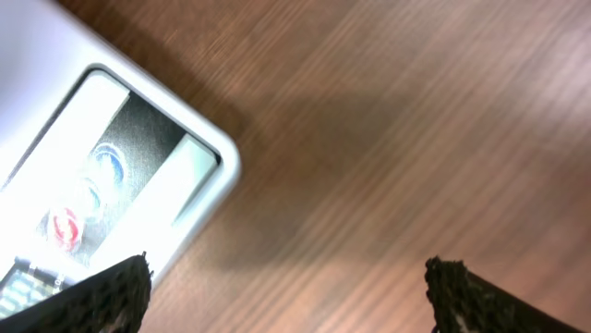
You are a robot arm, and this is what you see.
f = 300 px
fingertips—the scale seen at (120, 166) distance? Tell me briefly.
73 millimetres, roughly.
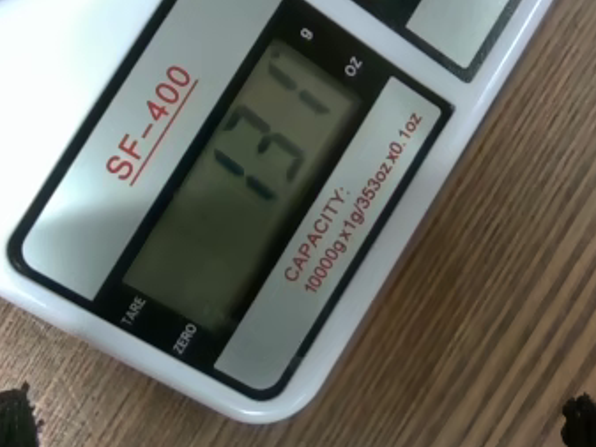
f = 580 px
fingertips—the display seen at (250, 184) distance? Tell me briefly.
43 millimetres, roughly.
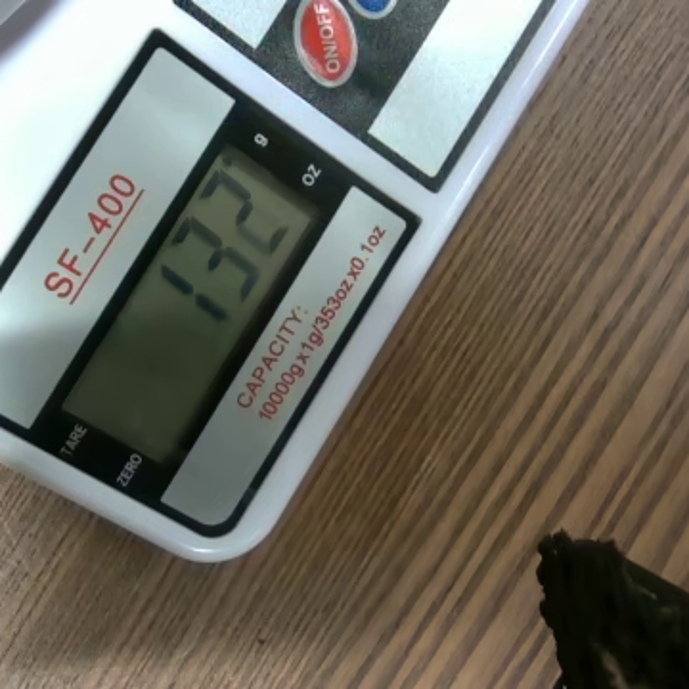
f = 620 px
fingertips—the scale seen at (102, 247) distance? Tell me briefly.
57 millimetres, roughly.
